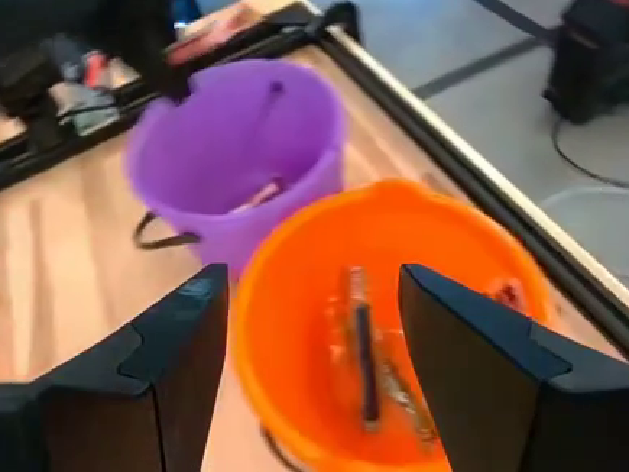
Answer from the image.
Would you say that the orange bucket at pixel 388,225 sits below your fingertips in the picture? no
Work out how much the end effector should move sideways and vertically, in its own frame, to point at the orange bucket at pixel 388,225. 5.9 cm right and 6.3 cm down
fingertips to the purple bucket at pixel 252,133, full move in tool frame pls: 4.0 cm left, 4.0 cm down and 36.7 cm forward
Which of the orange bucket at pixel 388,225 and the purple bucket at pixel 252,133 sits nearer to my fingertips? orange bucket
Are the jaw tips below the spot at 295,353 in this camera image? no
